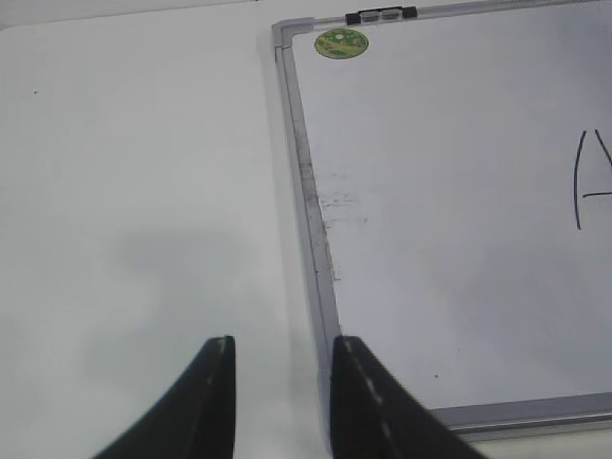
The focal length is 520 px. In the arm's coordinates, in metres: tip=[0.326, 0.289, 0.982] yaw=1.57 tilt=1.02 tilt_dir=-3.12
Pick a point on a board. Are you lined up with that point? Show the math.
Board: at (453, 233)
Going straight down, the gripper lands: below the image
Error right in the image ≈ 0.123 m
Error up in the image ≈ 0.191 m
Image right, in the arm's axes = (cos(yaw), sin(yaw)) = (cos(1.57), sin(1.57)) = (0.001, 1.000)
Image up, in the arm's axes = (-sin(yaw), cos(yaw)) = (-1.000, 0.001)
Move = error right × image right + error up × image up = 0.123 × (0.001, 1.000) + 0.191 × (-1.000, 0.001) = (-0.191, 0.123) m
New position = tip + move = (0.326, 0.289) + (-0.191, 0.123) = (0.135, 0.412) m
Distance to move = √((-0.191)² + 0.123²) = 0.227 m
Lined up (within 0.02 m)? 0.227 ≥ 0.02, so no
